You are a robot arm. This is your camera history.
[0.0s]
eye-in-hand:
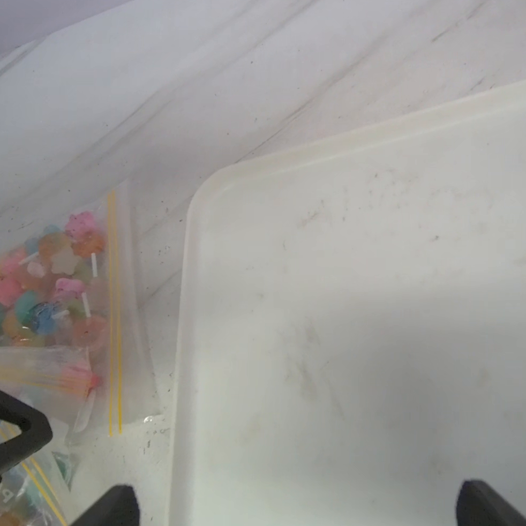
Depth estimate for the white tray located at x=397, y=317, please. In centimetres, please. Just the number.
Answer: 19.5
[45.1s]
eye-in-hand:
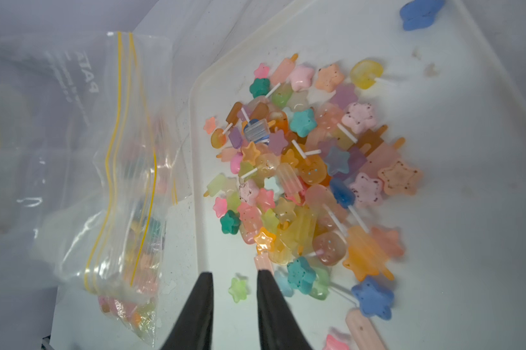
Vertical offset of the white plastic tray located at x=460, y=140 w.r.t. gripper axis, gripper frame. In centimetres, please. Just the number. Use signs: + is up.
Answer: 3.8
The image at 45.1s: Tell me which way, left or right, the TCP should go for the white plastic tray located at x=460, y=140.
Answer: right
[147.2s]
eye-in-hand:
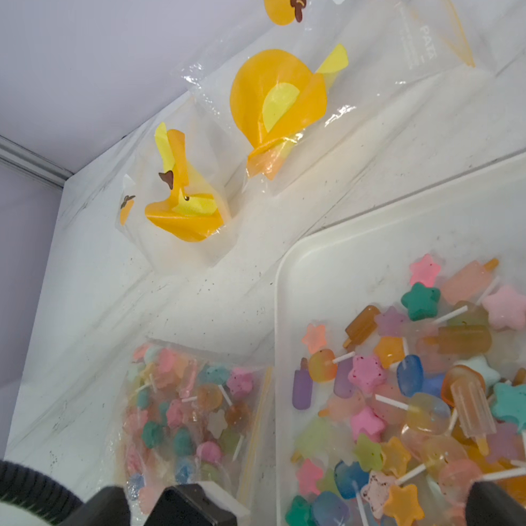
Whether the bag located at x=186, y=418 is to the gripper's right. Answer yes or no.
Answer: no
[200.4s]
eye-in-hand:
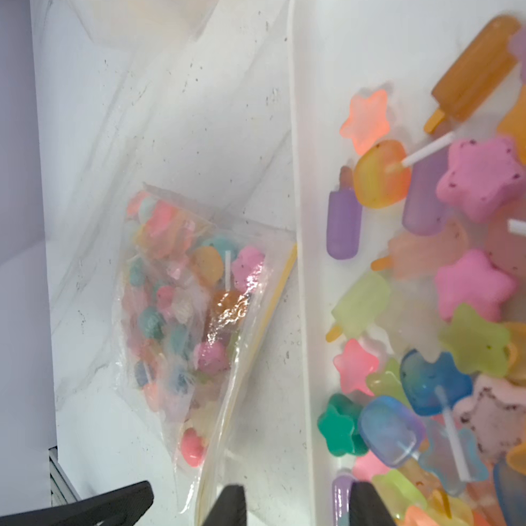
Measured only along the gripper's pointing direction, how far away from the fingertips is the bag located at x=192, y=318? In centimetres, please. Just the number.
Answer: 13.3
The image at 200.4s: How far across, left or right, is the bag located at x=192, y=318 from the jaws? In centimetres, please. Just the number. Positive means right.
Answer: -6.4
